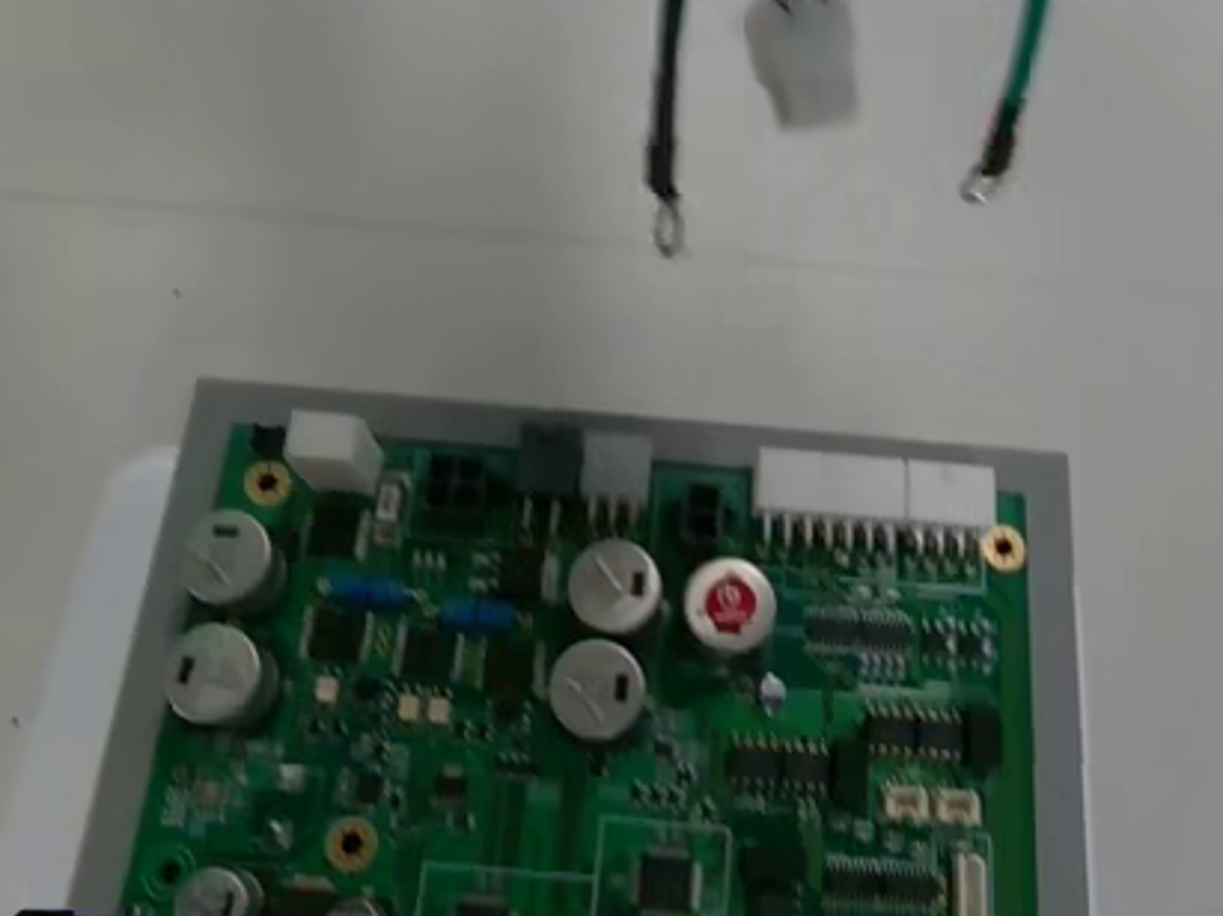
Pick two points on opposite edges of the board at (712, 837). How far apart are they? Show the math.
True size ≈ 16.9 cm
Edge pixels: (148, 796), (1035, 861)
Apparent size = sqrt((1035 - 148)^2 + (861 - 796)^2) = 889 px
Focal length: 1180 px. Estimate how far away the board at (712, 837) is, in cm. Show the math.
Distance = focal length * true size / apparent size = 1180 * 16.9 / 889 = 22.4 cm
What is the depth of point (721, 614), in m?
0.23
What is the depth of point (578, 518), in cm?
24.1
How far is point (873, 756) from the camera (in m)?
0.23
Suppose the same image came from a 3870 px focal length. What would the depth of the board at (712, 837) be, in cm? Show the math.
Distance = focal length * true size / apparent size = 3870 * 16.9 / 889 = 73.6 cm
